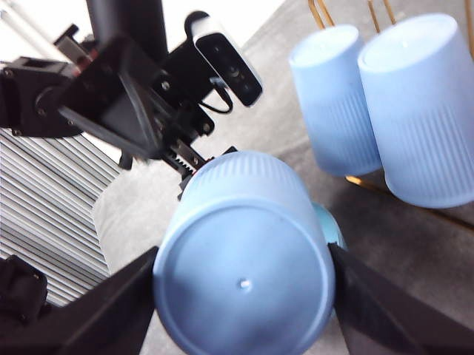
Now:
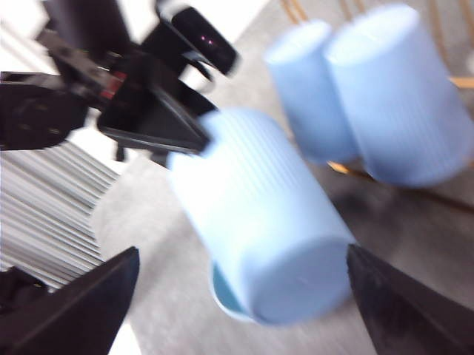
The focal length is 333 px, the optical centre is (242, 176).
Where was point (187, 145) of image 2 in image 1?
moved
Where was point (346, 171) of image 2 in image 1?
[361, 183]
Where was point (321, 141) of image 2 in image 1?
[339, 150]
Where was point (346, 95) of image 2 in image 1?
[372, 103]
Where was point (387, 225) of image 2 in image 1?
[404, 243]
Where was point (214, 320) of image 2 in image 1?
hidden
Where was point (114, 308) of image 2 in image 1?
on the gripper
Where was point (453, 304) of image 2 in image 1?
on the gripper
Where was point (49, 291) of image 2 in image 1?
[48, 284]
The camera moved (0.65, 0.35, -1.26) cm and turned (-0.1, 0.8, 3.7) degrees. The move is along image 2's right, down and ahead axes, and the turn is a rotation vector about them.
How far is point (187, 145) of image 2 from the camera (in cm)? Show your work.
Match in image 1: it moved, so can't triangulate
Estimated depth ≈ 20.1 cm
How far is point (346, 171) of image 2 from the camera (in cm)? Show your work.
Match in image 1: (361, 183)
Lens distortion: small
Corrected for the turn = (361, 183) rotated by (0.1, -0.8, -3.7) degrees = (356, 175)
Parallax in x = 356 − 346 = 10 px
Pixels from centre = 356 − 242 = 114 px
Depth = (focal length × move right − pixels from centre × move ahead) / parallax = (333 × 0.65 − 114 × (-1.26)) / 10 = (216.45 − (-143.64)) / 10 = 360.09 / 10 = 36.0 cm
